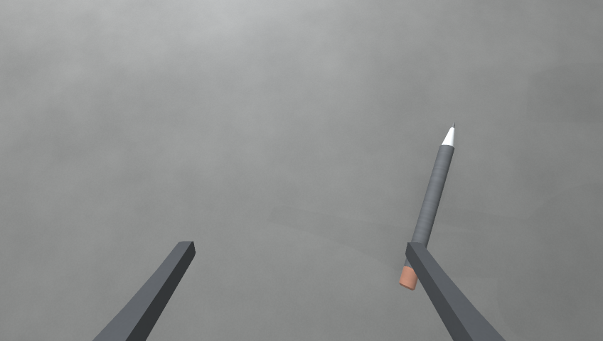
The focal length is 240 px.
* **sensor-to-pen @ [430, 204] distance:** 13.9 cm
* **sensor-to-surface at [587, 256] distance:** 13.9 cm
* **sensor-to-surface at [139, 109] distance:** 16.7 cm
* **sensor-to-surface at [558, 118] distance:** 16.1 cm
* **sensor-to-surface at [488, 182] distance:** 15.1 cm
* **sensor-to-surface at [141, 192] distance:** 15.1 cm
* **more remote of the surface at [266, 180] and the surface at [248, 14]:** The surface at [248, 14]
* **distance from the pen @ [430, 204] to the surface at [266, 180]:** 9.9 cm
